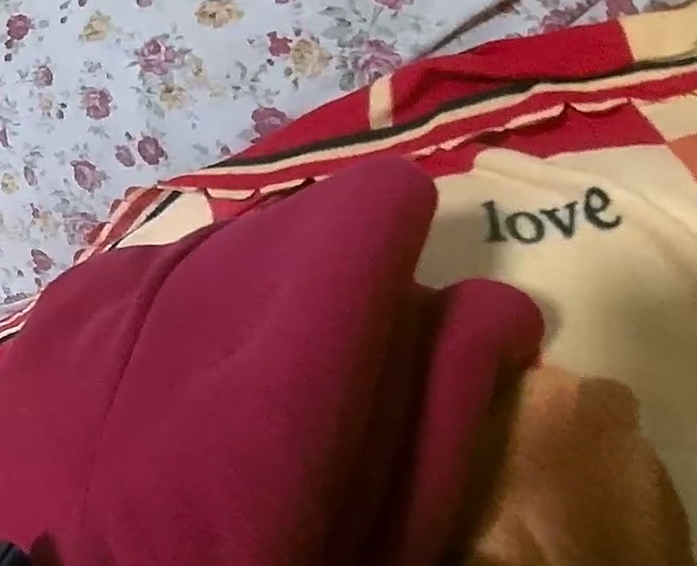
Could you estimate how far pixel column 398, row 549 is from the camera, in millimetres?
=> 89
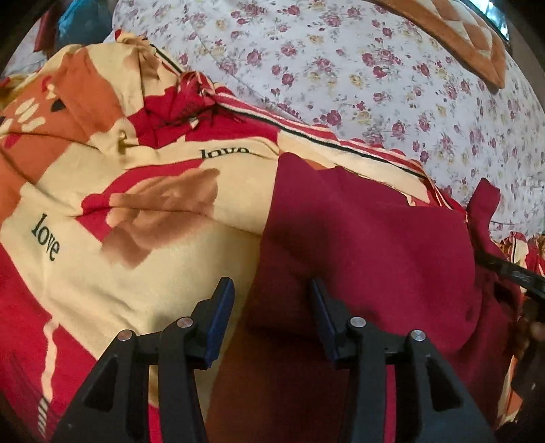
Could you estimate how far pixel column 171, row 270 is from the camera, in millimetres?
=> 118
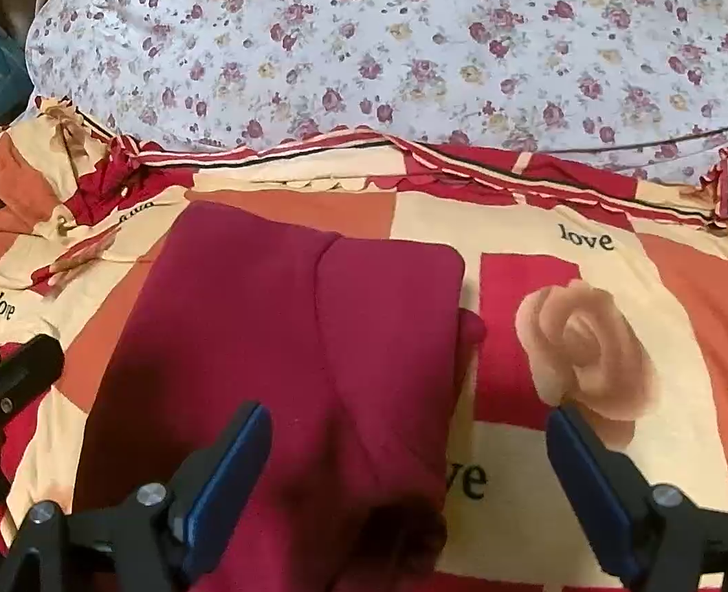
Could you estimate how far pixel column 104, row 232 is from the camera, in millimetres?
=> 440
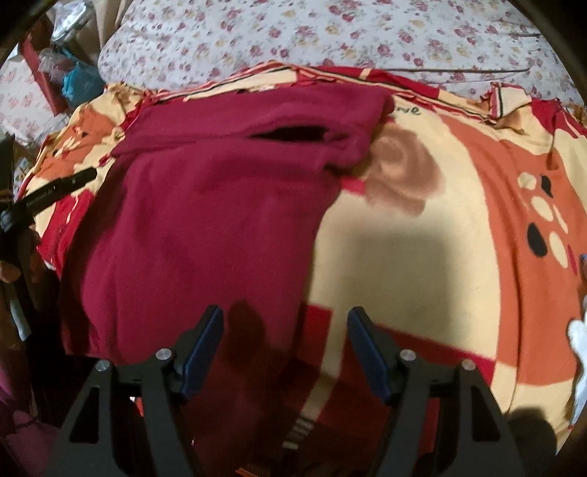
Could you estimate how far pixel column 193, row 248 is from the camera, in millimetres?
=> 161
